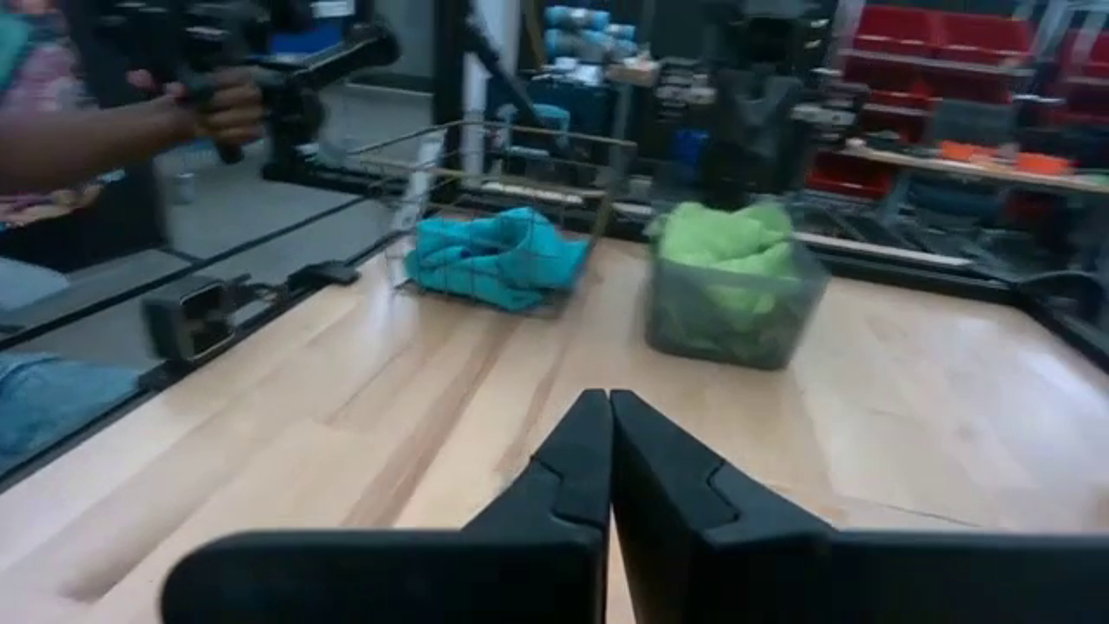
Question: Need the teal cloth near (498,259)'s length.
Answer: around 150 mm

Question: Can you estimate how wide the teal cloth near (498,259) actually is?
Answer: around 83 mm

